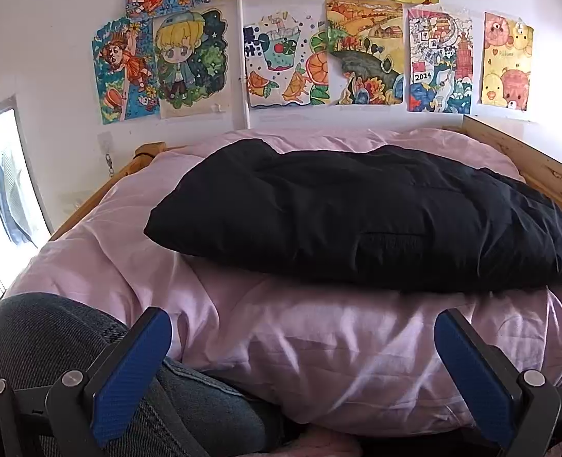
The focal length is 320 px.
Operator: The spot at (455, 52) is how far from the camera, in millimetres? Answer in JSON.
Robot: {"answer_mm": 851}
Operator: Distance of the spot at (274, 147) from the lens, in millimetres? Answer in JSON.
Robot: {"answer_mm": 826}
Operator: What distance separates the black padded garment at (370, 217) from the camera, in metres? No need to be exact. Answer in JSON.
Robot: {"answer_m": 0.26}
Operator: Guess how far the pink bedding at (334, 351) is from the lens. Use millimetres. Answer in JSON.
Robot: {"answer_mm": 266}
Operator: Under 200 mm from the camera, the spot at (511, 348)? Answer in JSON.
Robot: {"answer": false}
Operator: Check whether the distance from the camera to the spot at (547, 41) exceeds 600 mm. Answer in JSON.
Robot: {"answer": true}
